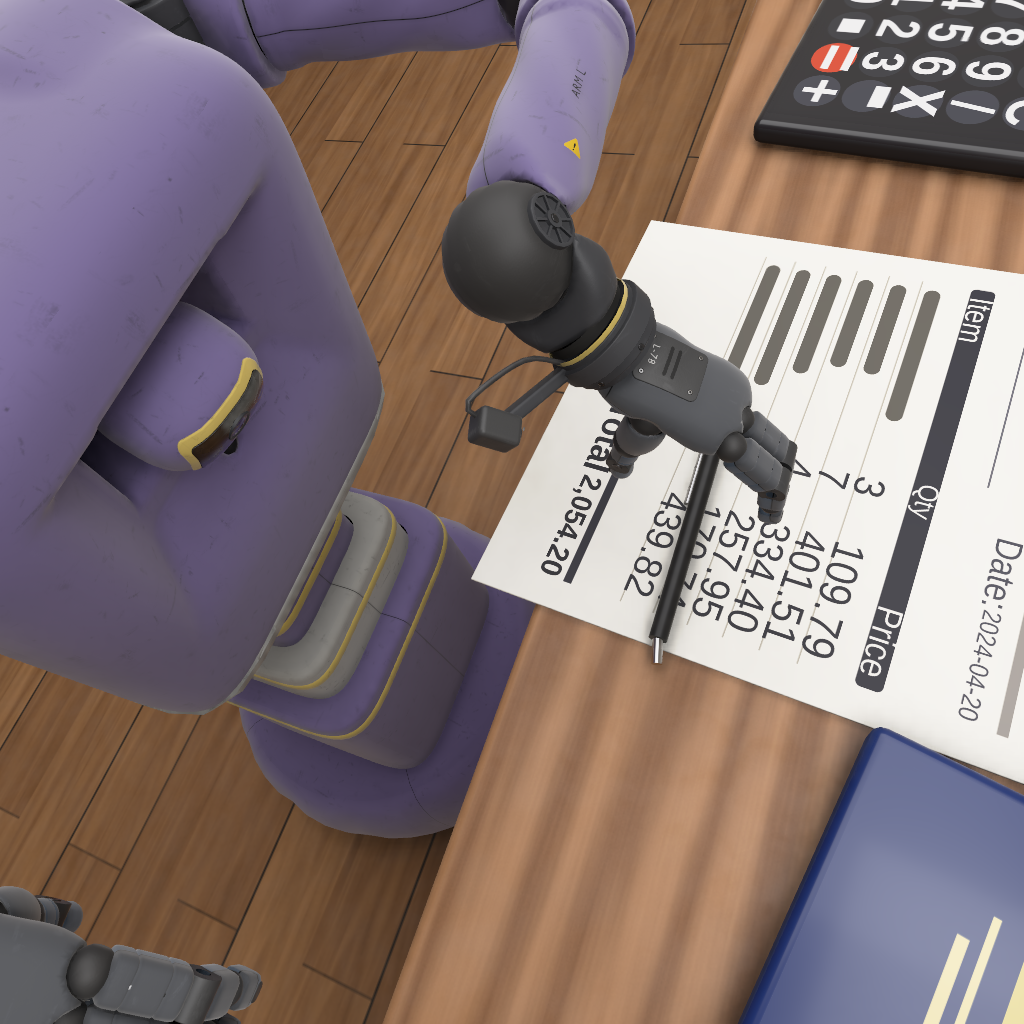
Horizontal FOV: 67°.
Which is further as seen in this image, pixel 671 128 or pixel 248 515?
pixel 671 128

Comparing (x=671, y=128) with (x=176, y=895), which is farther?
(x=671, y=128)

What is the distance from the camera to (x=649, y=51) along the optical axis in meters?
2.198

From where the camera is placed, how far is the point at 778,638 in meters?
0.624

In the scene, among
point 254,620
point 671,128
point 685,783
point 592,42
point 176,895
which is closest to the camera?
point 592,42

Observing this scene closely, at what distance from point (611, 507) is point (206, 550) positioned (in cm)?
35.0

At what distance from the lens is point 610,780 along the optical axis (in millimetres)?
607

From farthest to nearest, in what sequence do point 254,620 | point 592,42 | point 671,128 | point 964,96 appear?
point 671,128 > point 964,96 > point 254,620 > point 592,42

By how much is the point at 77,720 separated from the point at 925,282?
1713 mm

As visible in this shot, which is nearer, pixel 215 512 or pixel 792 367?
pixel 215 512

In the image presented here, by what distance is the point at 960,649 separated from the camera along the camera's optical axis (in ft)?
1.930

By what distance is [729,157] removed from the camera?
0.887 m

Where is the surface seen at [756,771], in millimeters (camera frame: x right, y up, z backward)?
(185, -196, -586)

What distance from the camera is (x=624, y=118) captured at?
6.864 ft

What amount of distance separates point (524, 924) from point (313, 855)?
939 mm

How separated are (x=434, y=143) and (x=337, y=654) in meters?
1.779

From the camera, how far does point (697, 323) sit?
78.6cm

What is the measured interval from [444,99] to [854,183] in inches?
72.00

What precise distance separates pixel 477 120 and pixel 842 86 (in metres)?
1.600

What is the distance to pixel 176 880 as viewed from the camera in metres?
1.422

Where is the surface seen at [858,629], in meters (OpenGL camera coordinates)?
(0.274, -0.093, -0.612)

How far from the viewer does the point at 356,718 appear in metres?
0.984

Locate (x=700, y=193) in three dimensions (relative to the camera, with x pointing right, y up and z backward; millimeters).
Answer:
(212, 358, -872)
